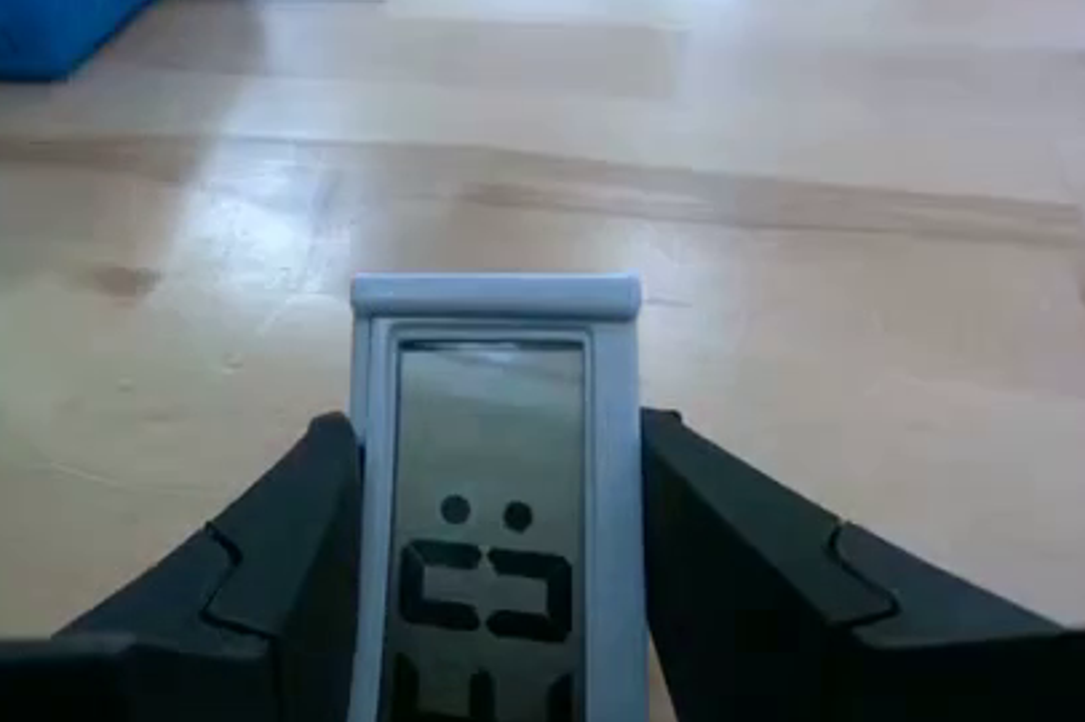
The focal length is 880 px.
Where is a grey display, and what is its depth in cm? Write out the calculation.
Pixel: (479, 707)
Opposite edges: (391, 558), (583, 558)
Size in the image = 583 - 391 = 192 px
Actual size ≈ 2.2 cm
Distance = focal length * actual size / size in the image = 880 * 2.2 / 192 = 10.1 cm
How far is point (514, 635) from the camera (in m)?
0.098
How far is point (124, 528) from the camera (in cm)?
13.6
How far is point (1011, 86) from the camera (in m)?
0.211
